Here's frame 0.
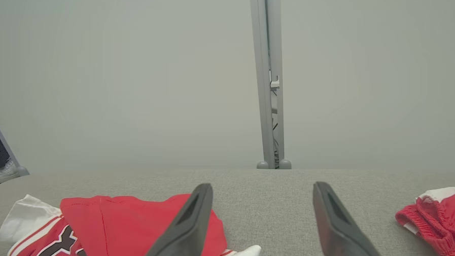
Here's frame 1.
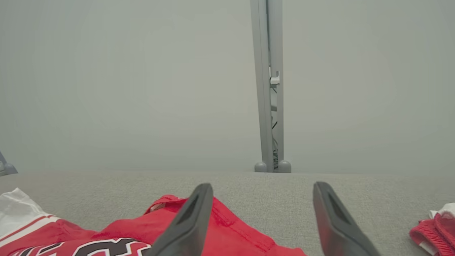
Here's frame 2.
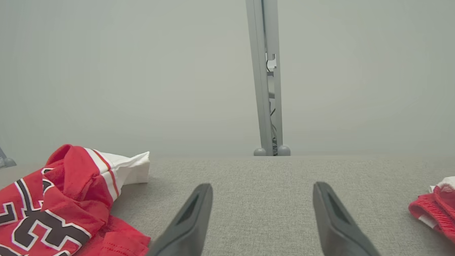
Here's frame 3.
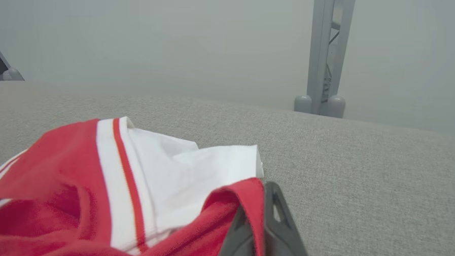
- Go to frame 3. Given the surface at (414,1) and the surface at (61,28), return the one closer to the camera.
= surface at (414,1)
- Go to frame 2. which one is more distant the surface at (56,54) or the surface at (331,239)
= surface at (56,54)
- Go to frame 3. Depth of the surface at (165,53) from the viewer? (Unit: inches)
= 25.9
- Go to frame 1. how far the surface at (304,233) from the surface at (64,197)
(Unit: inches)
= 15.9
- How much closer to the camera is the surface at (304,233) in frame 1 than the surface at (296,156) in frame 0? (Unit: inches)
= 19.7
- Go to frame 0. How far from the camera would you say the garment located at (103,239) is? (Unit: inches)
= 9.8
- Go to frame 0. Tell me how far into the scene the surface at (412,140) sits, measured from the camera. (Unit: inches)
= 26.3
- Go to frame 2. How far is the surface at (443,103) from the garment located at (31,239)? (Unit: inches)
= 32.9
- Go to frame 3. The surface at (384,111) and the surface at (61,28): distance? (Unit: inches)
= 32.7
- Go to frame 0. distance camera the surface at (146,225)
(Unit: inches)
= 10.6
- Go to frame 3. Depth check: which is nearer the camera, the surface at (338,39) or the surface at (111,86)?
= surface at (338,39)
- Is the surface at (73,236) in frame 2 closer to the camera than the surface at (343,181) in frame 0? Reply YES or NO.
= YES.
